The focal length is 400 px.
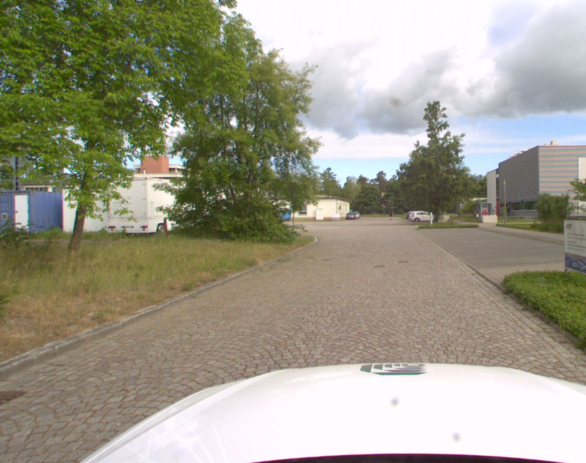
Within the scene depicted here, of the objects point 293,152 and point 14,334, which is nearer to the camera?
point 14,334

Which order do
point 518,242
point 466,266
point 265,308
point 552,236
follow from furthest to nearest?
point 552,236 → point 518,242 → point 466,266 → point 265,308

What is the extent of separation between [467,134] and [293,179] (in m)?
30.9

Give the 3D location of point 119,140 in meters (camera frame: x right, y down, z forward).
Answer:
(-2.95, -1.61, 7.91)

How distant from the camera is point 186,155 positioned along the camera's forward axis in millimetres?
16253

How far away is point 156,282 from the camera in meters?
8.66

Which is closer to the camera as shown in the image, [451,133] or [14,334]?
[14,334]

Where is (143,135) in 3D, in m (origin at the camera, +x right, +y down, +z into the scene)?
(-3.10, -2.08, 9.58)

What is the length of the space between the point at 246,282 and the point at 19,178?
454 cm

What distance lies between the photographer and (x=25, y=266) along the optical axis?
997cm

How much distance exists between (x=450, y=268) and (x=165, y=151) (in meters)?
7.90

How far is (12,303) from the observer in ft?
20.0

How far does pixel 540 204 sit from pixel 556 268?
84.6 ft

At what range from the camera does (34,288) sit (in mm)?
7801

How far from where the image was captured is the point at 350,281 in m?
8.99

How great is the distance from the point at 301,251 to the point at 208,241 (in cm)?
363

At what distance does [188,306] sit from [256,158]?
8.59 m

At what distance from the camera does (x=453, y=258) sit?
1271 cm

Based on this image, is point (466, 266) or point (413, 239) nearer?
point (466, 266)

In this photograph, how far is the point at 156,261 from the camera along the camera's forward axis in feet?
35.0

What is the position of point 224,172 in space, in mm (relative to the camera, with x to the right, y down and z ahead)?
(-2297, -2147, 15288)

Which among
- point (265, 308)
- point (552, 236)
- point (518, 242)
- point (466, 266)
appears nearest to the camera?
point (265, 308)

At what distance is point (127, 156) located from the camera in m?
9.23
